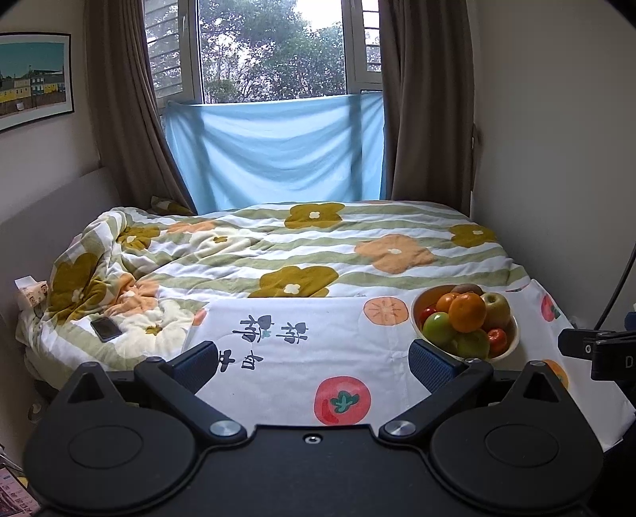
1. hey which is further back, the spot at pixel [318, 225] or the spot at pixel [252, 200]
spot at pixel [252, 200]
2. What's the depth of the spot at pixel [546, 283] in this frame? Report lengths in m. Digits only.
0.92
3. For this image, determine the depth of the spot at pixel [161, 217]. Report lengths in m. Digits only.
1.44
4. Taking depth into account, what's the distance between the spot at pixel [439, 415] and the spot at pixel [546, 283]? Report lengths in m. Digits only.
1.25
